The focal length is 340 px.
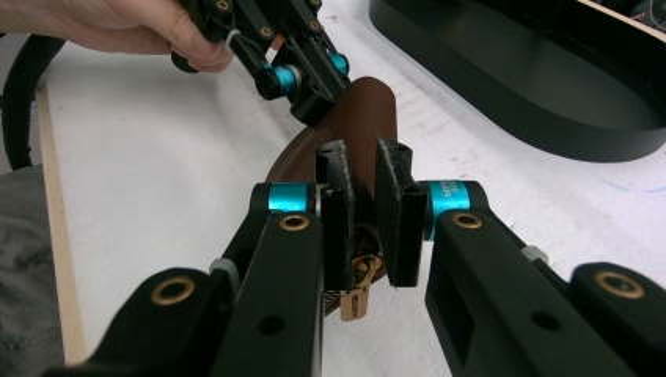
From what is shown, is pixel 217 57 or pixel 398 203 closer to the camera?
pixel 398 203

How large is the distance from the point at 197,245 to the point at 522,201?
19.4cm

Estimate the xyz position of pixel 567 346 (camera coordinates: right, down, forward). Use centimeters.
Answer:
(3.3, 2.2, 4.7)

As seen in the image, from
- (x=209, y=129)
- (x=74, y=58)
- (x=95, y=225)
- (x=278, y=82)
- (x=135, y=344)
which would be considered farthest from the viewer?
(x=74, y=58)

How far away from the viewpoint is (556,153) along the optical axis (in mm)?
230

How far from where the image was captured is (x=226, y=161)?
22.6 cm

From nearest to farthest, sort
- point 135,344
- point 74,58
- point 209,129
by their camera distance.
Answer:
point 135,344, point 209,129, point 74,58

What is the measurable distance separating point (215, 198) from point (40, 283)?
0.588 ft

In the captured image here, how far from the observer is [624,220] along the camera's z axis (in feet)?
0.66

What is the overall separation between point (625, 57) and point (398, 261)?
0.33 metres

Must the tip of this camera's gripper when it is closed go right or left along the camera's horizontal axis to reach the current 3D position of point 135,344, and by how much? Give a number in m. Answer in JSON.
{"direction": "left", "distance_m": 0.037}

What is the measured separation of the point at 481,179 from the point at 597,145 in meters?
0.08

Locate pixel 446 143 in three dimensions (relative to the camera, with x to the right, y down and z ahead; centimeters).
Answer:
(8.0, -3.2, 23.7)

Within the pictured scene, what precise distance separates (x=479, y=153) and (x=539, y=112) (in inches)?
1.72

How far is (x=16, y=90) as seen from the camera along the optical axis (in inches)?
10.39

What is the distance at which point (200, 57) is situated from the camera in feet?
0.65

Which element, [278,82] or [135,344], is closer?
[135,344]

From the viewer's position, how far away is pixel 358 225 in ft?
0.35

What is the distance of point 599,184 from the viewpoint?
0.22m

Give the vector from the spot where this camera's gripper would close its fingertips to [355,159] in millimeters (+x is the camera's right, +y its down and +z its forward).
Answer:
(1, -20, 24)

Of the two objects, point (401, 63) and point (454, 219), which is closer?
point (454, 219)

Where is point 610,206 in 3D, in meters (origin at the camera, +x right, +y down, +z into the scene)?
(0.170, 0.011, 0.206)

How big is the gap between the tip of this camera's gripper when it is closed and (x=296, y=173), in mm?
61

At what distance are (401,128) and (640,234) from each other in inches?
6.07

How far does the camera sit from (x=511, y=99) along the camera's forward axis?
230mm

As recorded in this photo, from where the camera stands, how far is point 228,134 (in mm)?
241

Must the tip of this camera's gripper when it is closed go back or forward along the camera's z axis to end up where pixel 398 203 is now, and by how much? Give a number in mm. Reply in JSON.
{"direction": "back", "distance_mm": 27}
